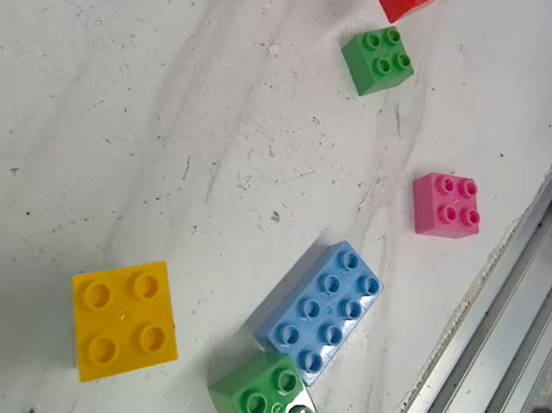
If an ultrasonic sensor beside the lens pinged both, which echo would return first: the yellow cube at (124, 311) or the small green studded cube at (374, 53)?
the yellow cube
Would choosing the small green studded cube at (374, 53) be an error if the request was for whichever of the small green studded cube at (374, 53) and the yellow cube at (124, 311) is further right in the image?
no
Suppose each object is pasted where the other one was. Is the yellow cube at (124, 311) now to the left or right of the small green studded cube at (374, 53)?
right
